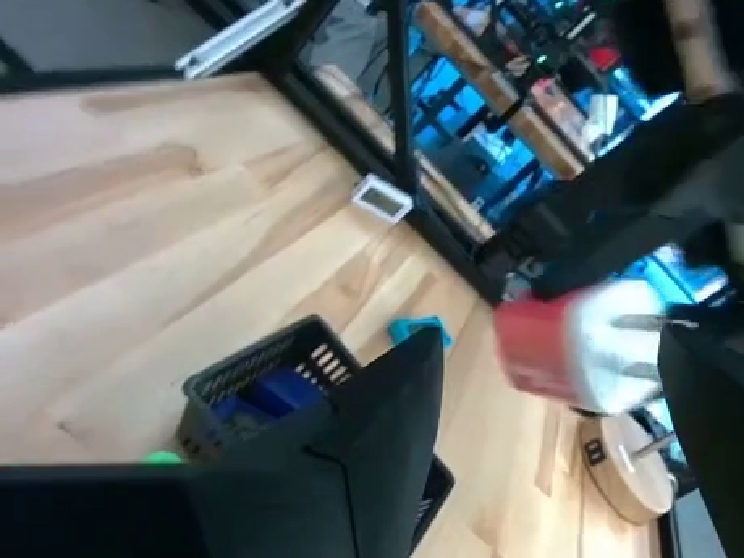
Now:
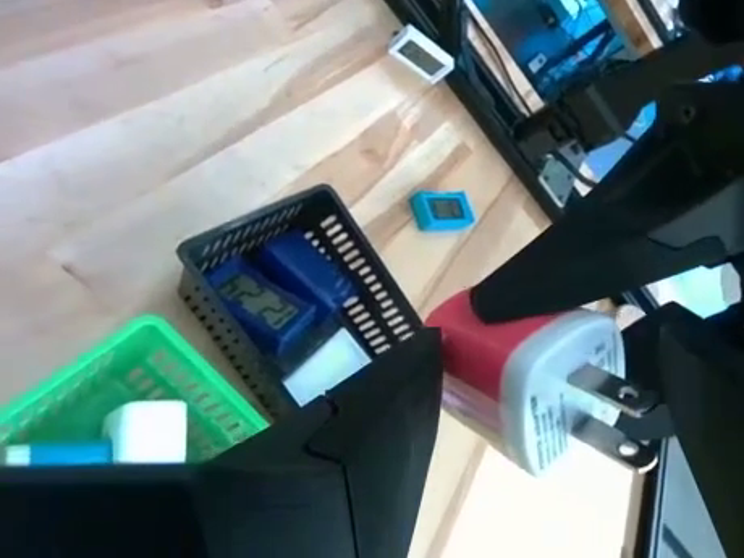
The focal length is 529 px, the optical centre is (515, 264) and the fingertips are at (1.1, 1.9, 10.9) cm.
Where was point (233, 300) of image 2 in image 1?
[236, 433]
